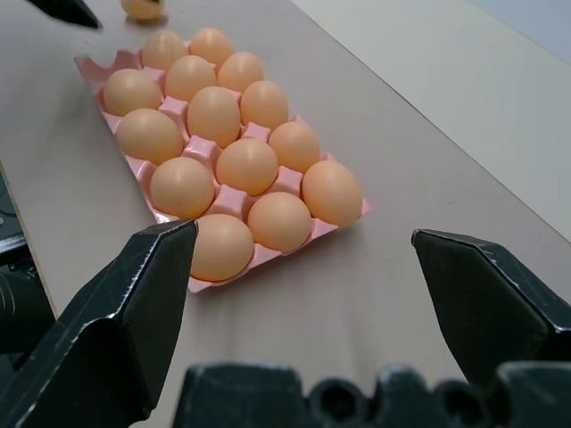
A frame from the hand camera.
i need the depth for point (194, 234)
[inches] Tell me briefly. Approximately 3.9 inches.
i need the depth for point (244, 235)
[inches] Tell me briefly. Approximately 7.9 inches.
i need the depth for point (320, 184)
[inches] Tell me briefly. Approximately 9.4 inches.
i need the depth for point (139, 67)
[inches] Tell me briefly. Approximately 12.0 inches.
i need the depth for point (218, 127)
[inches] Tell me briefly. Approximately 10.0 inches.
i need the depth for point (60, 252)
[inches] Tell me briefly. Approximately 8.7 inches.
